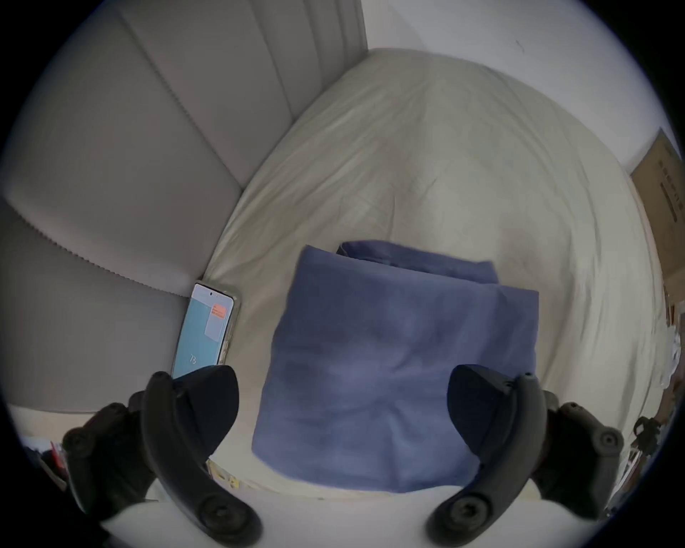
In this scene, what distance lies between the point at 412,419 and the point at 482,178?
0.273 m

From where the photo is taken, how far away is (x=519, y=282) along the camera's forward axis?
0.155 meters

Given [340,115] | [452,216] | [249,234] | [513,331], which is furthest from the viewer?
[340,115]

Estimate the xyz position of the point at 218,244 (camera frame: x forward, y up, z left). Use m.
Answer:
(0.220, 0.038, 0.154)

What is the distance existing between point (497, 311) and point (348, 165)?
22.5 cm

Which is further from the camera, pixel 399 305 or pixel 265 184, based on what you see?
pixel 265 184

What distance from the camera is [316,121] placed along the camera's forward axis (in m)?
0.268

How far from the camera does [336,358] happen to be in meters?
0.157

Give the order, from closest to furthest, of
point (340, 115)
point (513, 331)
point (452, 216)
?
point (513, 331) < point (452, 216) < point (340, 115)

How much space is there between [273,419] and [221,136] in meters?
0.300

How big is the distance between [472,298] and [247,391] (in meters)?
0.225

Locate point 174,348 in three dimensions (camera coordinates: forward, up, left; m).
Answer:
(0.178, -0.088, 0.200)

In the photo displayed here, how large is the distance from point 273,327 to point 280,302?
0.94 inches

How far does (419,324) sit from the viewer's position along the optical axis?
0.157 meters

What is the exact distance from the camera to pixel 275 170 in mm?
242

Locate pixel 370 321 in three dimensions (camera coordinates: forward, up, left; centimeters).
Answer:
(16.2, -3.8, -2.3)

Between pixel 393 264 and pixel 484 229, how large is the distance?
11.0 centimetres

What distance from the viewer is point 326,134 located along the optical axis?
0.251m

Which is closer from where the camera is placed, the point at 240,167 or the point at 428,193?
the point at 428,193

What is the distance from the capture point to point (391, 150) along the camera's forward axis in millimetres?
222

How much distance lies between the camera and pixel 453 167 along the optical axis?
0.665 feet

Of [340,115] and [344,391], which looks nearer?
[344,391]

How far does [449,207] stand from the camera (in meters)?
0.188
